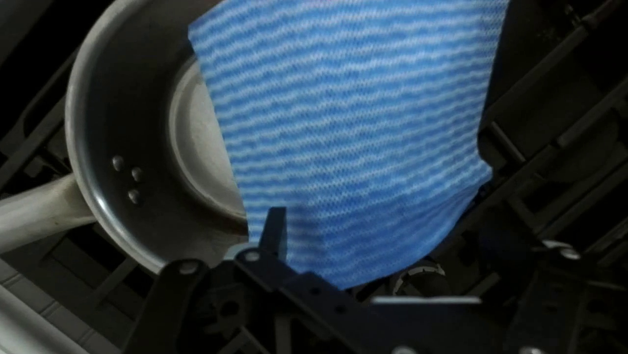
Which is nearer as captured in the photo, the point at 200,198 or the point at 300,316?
the point at 300,316

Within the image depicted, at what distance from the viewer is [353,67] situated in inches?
6.04

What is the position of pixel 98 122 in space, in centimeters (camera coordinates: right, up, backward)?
(-10.5, 2.8, -17.4)

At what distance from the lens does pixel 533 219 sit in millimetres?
269

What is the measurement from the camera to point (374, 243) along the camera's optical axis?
17.9 centimetres

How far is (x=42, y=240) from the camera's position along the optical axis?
256mm

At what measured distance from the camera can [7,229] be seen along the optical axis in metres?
0.17

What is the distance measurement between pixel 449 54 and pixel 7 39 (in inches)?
10.16

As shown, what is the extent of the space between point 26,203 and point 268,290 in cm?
14.3

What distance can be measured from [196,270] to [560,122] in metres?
0.29

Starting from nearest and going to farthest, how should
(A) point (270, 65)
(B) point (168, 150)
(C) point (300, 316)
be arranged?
1. (C) point (300, 316)
2. (A) point (270, 65)
3. (B) point (168, 150)

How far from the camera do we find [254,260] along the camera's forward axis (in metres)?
0.11

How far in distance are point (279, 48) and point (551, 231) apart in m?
0.24

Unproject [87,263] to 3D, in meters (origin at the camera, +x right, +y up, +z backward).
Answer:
(-0.171, -0.062, -0.268)

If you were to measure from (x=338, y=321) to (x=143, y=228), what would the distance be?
144 millimetres

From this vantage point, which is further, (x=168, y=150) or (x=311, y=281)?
(x=168, y=150)

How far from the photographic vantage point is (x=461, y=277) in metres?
0.29

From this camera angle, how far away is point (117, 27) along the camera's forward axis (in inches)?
6.20

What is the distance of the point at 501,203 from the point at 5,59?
34.4 cm

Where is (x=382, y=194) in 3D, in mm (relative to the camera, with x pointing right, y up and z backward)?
(31, -7, -168)

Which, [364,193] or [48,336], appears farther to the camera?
[48,336]

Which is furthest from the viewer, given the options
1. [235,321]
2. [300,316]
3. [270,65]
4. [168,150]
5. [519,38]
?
[519,38]

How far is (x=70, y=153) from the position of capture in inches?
6.39
